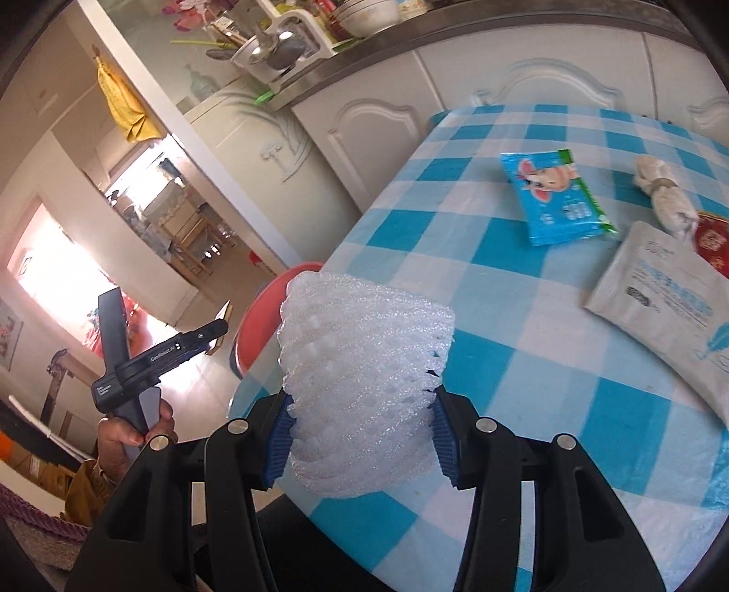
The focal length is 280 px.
Q: Based on this photo, what's the distance between the bucket at (257, 318) and the spot at (591, 367)? (in cm) No need to be exact.
A: 49 cm.
Q: Based on this photo, what's the distance between the blue snack packet at (555, 195) and the blue-checked tablecloth at (523, 364)? (in cm) No need to be exact.
A: 15 cm.
Q: Based on this photo, what's the distance between the spot at (132, 251) and the spot at (391, 268)? (in cm) No need to be exact.
A: 258 cm.
Q: Based on this photo, what's the distance between the spot at (177, 303) and the spot at (198, 110)? (in cm) No need to be exact.
A: 221 cm.
Q: Based on this photo, what's the distance between the spot at (342, 93) and the spot at (303, 133)? (in cm) No need to be exact.
A: 27 cm.
Q: Work out which of the spot at (391, 268) and the spot at (198, 110) is closer to the camera.
A: The spot at (391, 268).
Q: What's the range from the camera to the bucket at (257, 318)? (in cm) No need to be exact.
A: 48 cm.
Q: the depth at the blue-checked tablecloth at (523, 364)? (in cm) No need to be exact.
A: 14 cm.
